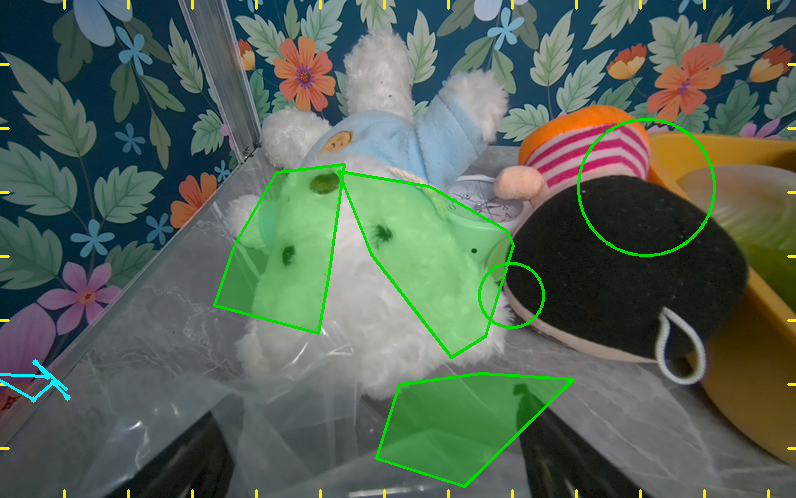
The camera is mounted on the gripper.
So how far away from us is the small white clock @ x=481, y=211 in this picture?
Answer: ~0.228m
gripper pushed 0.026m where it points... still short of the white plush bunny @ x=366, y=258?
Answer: yes
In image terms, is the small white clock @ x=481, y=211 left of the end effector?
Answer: no
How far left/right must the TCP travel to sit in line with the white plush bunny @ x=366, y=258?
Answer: left by 0.009m
